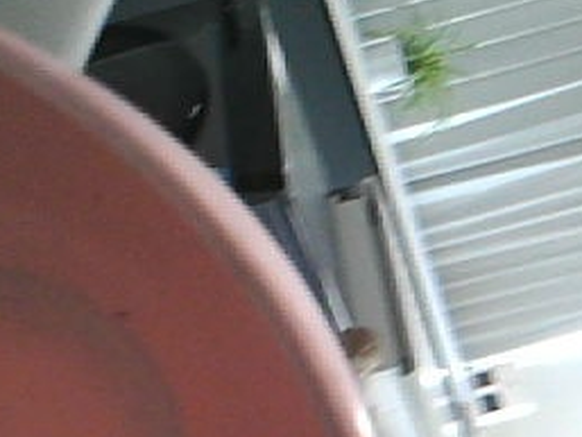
> What distance is pixel [21, 311] from the camera at?
15.2 centimetres
> Pixel [75, 166] or pixel [91, 116]: which one is farther away from the camera?
pixel [75, 166]
> How far away does pixel [182, 256] sit from the point where this was shot?
13.6 centimetres
